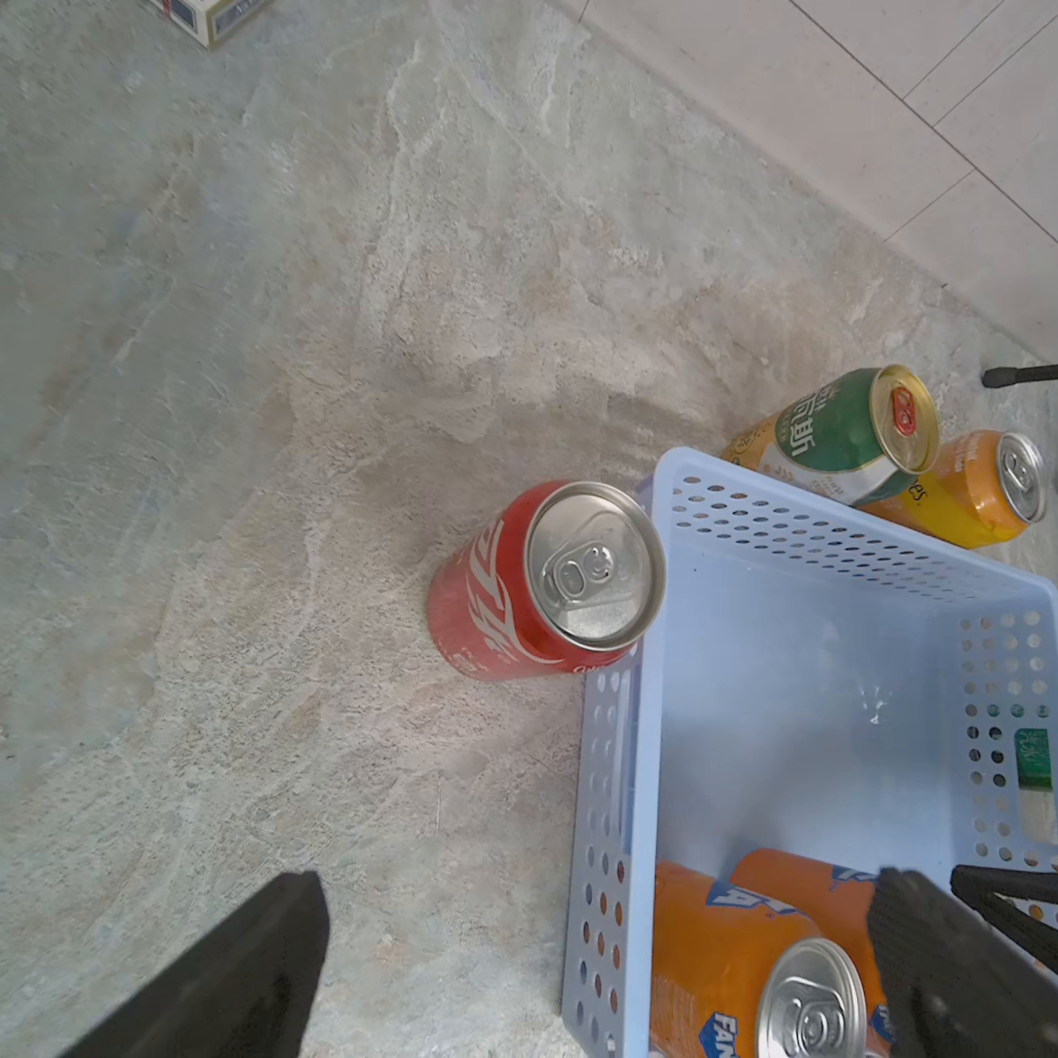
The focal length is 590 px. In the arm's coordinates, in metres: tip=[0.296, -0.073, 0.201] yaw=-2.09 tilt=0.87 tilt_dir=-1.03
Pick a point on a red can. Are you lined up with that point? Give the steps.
Red can: pixel (547, 597)
Where the gripper would land if lowered vertically: (382, 787)
Gap right in the picture: about 0.024 m
Gap up in the picture: about 0.060 m
Picture right, in the arm's axes = (cos(yaw), sin(yaw)) = (cos(-2.09), sin(-2.09)) = (-0.496, -0.868)
Picture up, in the arm's axes = (-sin(yaw), cos(yaw)) = (0.868, -0.496)
Move = gap right * picture right + gap up * picture up = 0.024 * (-0.496, -0.868) + 0.060 * (0.868, -0.496) = (0.040, -0.051) m
Target = tip + move = (0.296, -0.073) + (0.040, -0.051) = (0.336, -0.124) m
Length of the move = sqrt(0.040^2 + (-0.051)^2) = 0.065 m
Lined up (within 0.02 m)? 0.065 >= 0.02, so no
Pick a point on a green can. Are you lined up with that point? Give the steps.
Green can: pixel (852, 443)
Where the gripper would land if lowered vertically: (382, 787)
Gap right in the picture: about 0.188 m
Gap up in the picture: about 0.148 m
Picture right, in the arm's axes = (cos(yaw), sin(yaw)) = (cos(-2.09), sin(-2.09)) = (-0.496, -0.868)
Picture up, in the arm's axes = (-sin(yaw), cos(yaw)) = (0.868, -0.496)
Move = gap right * picture right + gap up * picture up = 0.188 * (-0.496, -0.868) + 0.148 * (0.868, -0.496) = (0.035, -0.237) m
Target = tip + move = (0.296, -0.073) + (0.035, -0.237) = (0.331, -0.310) m
Length of the move = sqrt(0.035^2 + (-0.237)^2) = 0.240 m
Lined up (within 0.02 m)? 0.240 >= 0.02, so no
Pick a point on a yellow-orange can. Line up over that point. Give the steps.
Yellow-orange can: pixel (752, 982)
Where the gripper would land if lowered vertically: (382, 787)
Gap right in the picture: about 0.105 m
Gap up in the picture: about -0.055 m
Picture right, in the arm's axes = (cos(yaw), sin(yaw)) = (cos(-2.09), sin(-2.09)) = (-0.496, -0.868)
Picture up, in the arm's axes = (-sin(yaw), cos(yaw)) = (0.868, -0.496)
Move = gap right * picture right + gap up * picture up = 0.105 * (-0.496, -0.868) + (-0.055) * (0.868, -0.496) = (-0.100, -0.064) m
Target = tip + move = (0.296, -0.073) + (-0.100, -0.064) = (0.196, -0.137) m
Length of the move = sqrt((-0.100)^2 + (-0.064)^2) = 0.119 m
Lined up to begin with (within 0.02 m)? 0.119 >= 0.02, so no
